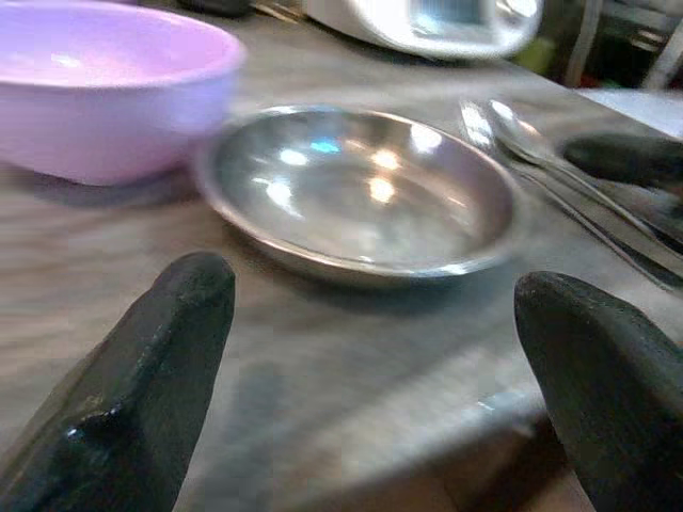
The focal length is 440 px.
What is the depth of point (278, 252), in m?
0.17
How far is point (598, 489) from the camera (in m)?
0.07
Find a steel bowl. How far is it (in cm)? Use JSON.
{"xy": [354, 196], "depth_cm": 23.5}
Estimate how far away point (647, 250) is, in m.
0.25
